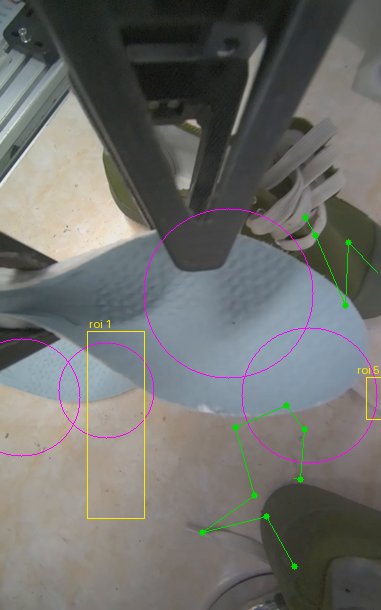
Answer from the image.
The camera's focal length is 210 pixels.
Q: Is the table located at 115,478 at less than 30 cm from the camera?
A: yes
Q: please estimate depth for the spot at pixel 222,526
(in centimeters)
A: Roughly 18.8 cm.
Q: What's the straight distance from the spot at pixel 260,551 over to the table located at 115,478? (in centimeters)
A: The distance is about 12.9 cm.
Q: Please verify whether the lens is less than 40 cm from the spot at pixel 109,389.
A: yes
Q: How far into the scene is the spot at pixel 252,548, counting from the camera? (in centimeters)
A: I'd say 18.3 cm.
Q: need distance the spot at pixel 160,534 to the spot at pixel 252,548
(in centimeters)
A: About 7.4 cm, straight-line.
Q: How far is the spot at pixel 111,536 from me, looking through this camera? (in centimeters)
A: It's roughly 19.2 cm from the lens.
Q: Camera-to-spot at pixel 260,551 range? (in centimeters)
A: That's 18.2 cm.
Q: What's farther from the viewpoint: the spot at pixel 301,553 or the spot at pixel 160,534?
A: It would be the spot at pixel 160,534.
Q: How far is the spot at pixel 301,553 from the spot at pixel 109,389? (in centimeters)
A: They're about 17.3 cm apart.
